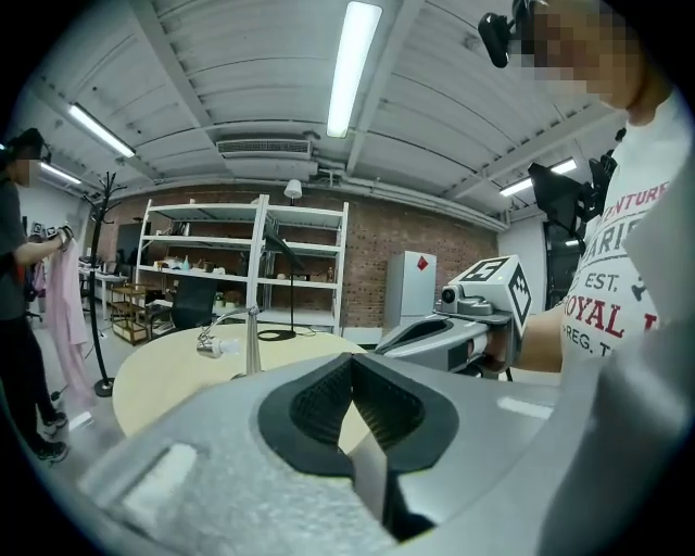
Camera-to-point (391, 190) range?
=> 2.21 metres.
So which is further, point (219, 236) or point (457, 234)?
=> Point (457, 234).
What's the z-distance of point (303, 158) from the camera?
=> 1.80 metres.
which one is more distant point (489, 209) or point (239, 301)
=> Point (489, 209).
